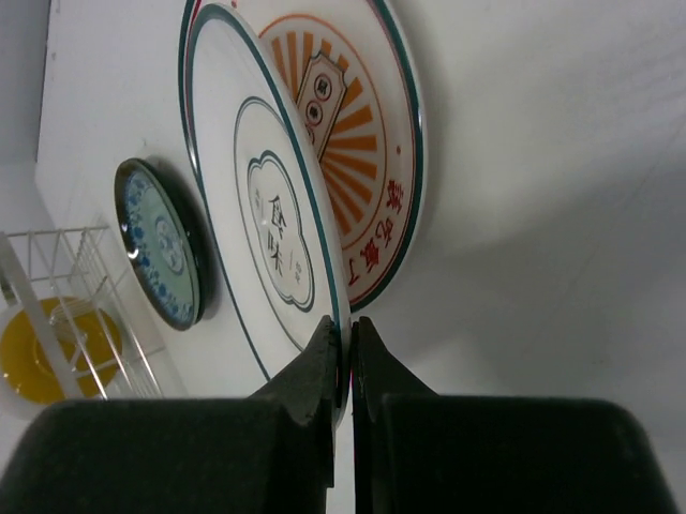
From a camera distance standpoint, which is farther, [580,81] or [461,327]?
[461,327]

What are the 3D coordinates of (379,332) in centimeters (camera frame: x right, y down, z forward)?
(2.0, 3.4, 21.6)

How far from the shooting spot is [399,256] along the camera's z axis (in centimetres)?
17.5

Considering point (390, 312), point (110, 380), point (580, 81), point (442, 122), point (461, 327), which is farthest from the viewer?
point (110, 380)

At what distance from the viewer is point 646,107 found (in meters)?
0.109

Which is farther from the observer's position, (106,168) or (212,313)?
(106,168)

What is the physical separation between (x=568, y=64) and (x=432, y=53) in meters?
0.047

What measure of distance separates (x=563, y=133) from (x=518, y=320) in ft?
0.225

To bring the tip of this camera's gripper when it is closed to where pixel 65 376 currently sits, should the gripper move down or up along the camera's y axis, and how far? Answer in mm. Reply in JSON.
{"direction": "down", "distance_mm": 115}

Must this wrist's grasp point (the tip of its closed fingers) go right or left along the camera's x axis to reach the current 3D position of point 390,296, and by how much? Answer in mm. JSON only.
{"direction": "right", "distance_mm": 25}

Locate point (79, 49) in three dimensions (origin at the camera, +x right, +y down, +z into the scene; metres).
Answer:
(-0.243, -0.203, 0.389)

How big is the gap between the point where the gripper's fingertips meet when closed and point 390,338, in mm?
70

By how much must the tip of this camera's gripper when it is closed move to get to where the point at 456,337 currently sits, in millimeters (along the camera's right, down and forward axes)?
(51, 8, 33)

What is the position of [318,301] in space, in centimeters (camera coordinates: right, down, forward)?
(-1.0, 1.6, 19.0)

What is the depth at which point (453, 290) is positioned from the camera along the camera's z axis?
0.571 ft

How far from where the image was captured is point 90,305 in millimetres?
613

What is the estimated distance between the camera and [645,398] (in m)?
0.133

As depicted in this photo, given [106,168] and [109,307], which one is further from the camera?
[109,307]

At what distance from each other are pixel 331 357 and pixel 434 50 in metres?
0.111

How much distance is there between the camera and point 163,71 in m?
0.288

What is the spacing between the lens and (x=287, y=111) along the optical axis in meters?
0.125

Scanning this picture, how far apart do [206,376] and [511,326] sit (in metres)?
0.356

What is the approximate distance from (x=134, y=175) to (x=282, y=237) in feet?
0.699

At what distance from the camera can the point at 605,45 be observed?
111mm

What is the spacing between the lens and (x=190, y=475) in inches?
1.21

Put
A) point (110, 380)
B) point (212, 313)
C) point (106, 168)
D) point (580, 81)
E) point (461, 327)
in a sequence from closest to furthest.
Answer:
point (580, 81)
point (461, 327)
point (212, 313)
point (106, 168)
point (110, 380)

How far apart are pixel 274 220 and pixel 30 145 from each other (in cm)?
80.1
